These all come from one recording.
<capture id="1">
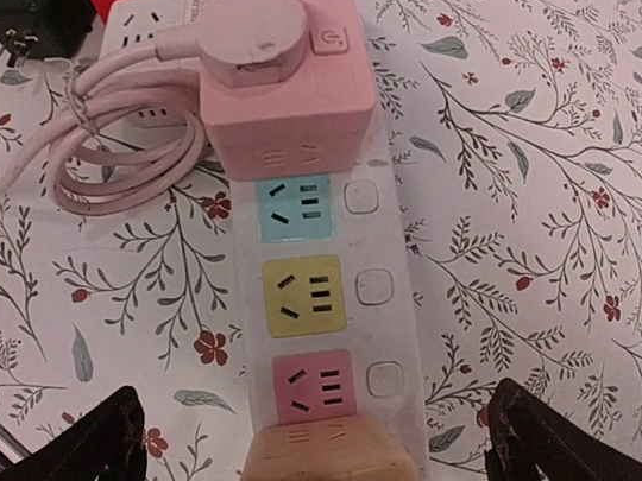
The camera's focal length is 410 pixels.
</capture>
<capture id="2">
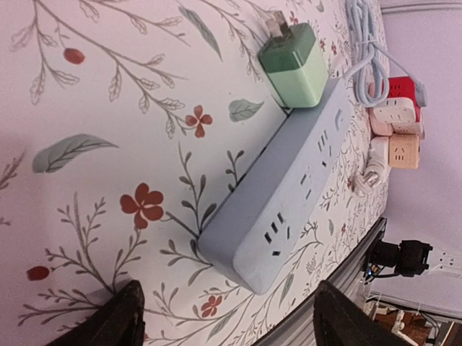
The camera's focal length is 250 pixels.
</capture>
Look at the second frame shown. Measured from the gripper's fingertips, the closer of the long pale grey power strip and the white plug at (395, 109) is the long pale grey power strip.
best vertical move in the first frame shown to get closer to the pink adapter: up
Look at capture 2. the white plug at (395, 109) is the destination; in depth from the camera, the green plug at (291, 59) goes farther
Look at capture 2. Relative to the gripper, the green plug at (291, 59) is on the right.
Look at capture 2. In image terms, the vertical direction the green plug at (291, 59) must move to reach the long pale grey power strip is down.
